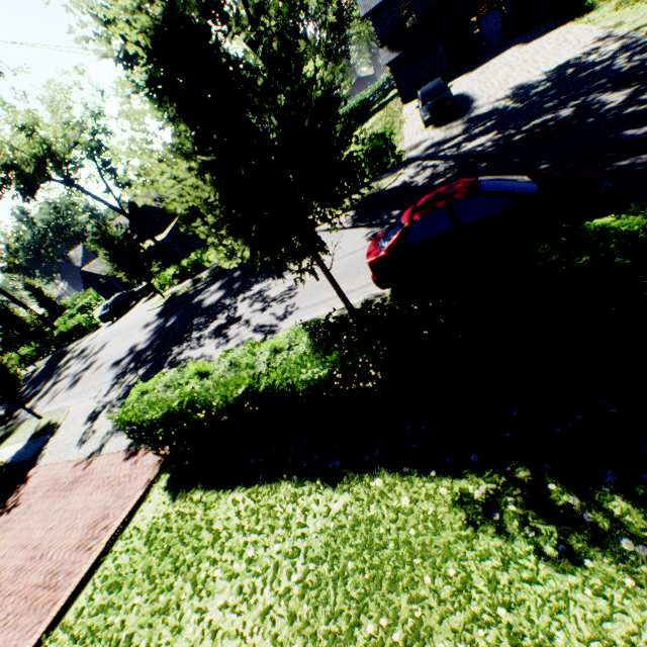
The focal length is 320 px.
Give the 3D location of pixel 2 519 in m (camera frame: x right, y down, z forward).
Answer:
(-10.01, 6.10, 10.09)

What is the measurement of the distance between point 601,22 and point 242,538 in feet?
87.1

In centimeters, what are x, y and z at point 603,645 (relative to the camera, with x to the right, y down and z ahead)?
(208, 240, 241)

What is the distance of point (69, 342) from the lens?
35.2 m

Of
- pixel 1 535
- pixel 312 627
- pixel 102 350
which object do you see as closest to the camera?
pixel 312 627

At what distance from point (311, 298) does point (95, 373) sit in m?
15.7

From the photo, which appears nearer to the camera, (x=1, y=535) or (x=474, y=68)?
(x=1, y=535)

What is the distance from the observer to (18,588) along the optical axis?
6734 millimetres

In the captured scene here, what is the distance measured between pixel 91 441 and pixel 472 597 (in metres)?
13.0

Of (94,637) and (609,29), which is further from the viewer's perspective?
(609,29)

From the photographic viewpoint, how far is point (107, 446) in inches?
415

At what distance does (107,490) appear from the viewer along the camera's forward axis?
826 centimetres

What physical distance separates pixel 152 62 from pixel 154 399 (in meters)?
5.97

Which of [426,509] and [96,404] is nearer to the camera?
[426,509]

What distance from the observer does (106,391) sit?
588 inches

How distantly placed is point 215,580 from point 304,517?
4.93ft

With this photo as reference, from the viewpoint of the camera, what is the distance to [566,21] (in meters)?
19.1

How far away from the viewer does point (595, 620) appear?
8.26ft

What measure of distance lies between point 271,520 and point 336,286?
15.3ft

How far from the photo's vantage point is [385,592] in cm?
335

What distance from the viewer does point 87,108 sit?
24781 millimetres

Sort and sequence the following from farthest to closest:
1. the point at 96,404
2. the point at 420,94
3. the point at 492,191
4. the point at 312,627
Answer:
the point at 420,94 → the point at 96,404 → the point at 492,191 → the point at 312,627

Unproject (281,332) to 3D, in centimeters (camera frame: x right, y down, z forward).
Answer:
(-128, 26, 988)
